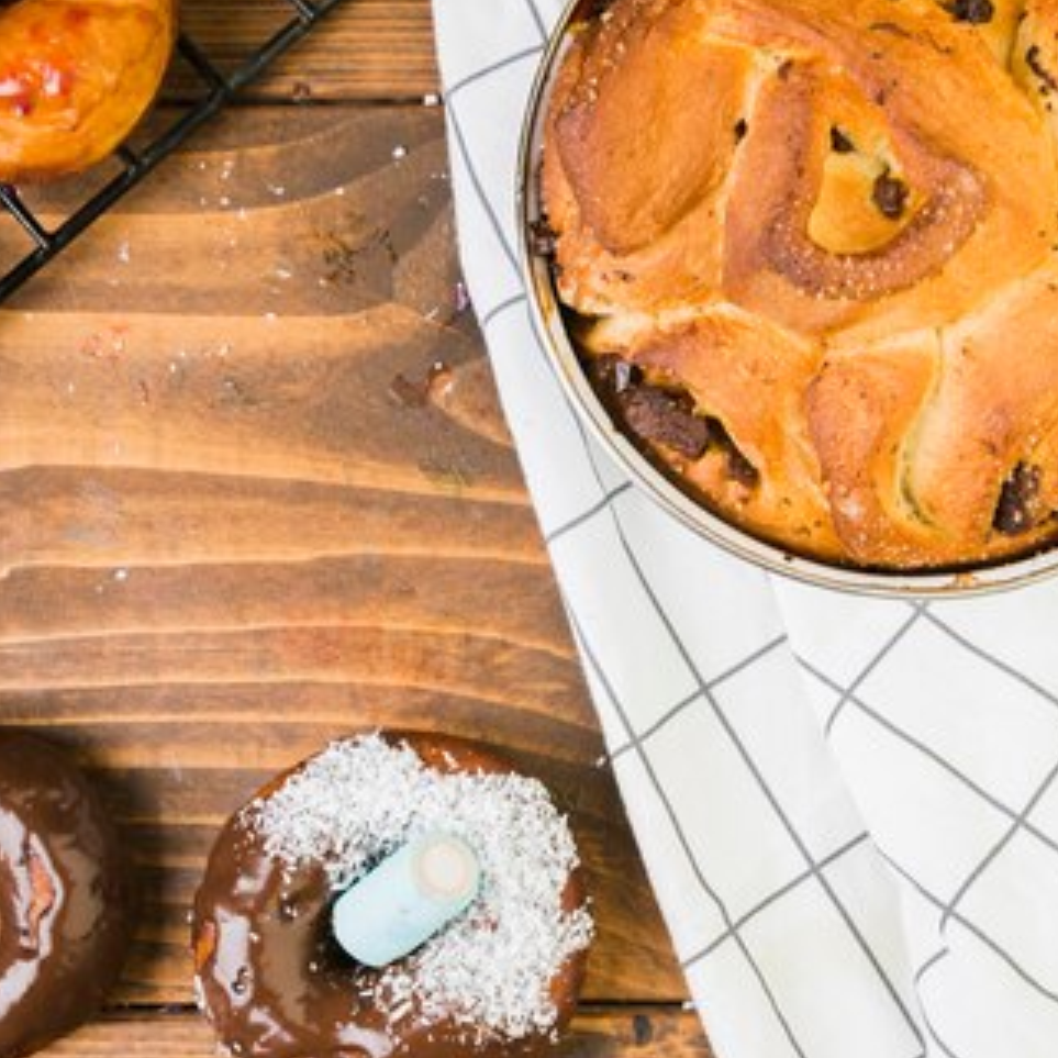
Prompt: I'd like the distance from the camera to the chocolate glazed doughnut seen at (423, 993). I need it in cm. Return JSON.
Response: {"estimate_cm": 74.8}

